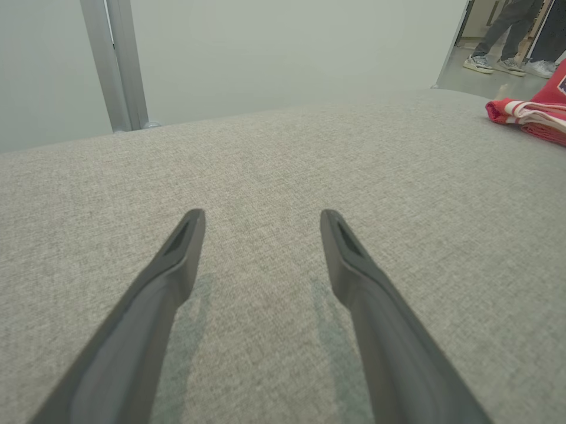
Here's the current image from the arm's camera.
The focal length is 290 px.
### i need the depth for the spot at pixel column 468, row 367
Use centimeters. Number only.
10.7

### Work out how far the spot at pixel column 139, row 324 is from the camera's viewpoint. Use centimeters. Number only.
6.2

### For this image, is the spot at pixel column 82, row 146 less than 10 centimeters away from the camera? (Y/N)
N.

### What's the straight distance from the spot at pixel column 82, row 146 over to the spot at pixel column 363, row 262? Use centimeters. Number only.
23.7

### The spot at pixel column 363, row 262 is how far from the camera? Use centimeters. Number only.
8.4

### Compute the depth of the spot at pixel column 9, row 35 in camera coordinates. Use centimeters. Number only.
35.0

